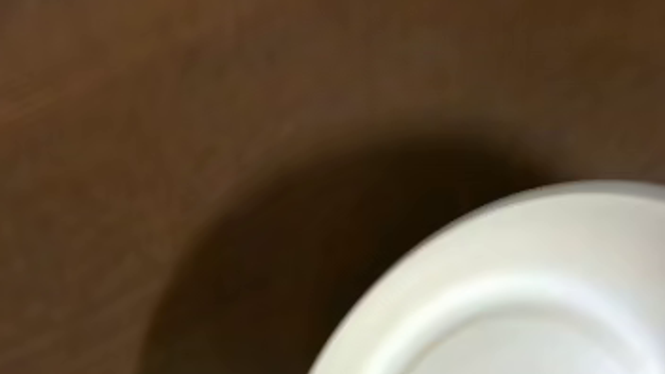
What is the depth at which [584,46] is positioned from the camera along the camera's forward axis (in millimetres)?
247

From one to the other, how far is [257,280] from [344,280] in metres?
0.03

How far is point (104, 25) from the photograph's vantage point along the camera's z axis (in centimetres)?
21.2

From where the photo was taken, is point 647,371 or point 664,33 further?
point 664,33

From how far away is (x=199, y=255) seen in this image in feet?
0.69

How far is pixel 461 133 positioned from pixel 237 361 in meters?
0.12

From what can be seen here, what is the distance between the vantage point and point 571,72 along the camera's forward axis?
9.65 inches

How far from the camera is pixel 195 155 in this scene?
0.21 meters

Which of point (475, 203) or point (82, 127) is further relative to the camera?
point (475, 203)

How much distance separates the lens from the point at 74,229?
20.4cm

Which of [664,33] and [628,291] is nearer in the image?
[628,291]

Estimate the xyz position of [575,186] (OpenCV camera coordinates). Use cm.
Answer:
(8.5, 0.0, 22.2)

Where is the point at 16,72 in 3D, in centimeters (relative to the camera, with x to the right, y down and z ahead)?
(-10.8, -3.9, 20.4)

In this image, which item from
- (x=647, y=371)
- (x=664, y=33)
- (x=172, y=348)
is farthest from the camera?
(x=664, y=33)

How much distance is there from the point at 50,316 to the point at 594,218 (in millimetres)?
188

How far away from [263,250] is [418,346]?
0.06 meters

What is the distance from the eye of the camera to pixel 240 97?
0.22m

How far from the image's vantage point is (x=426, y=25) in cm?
23.5

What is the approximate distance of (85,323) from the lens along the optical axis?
0.20 metres

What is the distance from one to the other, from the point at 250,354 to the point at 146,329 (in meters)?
0.04

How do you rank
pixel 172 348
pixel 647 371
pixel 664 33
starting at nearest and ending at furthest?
pixel 172 348, pixel 647 371, pixel 664 33

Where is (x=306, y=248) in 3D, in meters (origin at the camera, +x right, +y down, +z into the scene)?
(-0.009, 0.022, 0.219)

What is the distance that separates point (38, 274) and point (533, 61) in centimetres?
19.7
